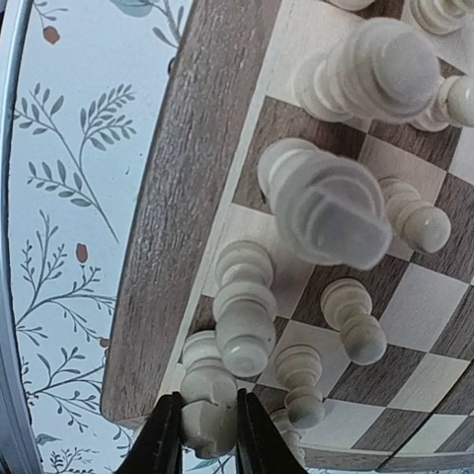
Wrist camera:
**Question:** What's the straight-line gap from fingertip to the board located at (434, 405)? Tell me briefly.
**Answer:** About 0.106m.

